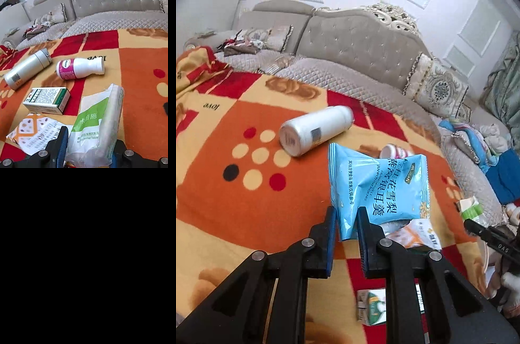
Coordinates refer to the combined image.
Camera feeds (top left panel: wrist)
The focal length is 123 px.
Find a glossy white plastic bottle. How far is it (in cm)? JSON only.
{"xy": [80, 68], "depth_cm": 26.6}
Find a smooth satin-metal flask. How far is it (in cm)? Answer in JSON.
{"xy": [26, 71], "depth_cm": 35.1}
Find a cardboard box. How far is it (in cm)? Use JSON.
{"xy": [47, 100], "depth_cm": 24.0}
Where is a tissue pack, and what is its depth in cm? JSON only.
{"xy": [98, 125], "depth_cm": 9.2}
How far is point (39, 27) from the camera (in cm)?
132.9
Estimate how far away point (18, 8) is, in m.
1.520
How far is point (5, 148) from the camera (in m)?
0.225
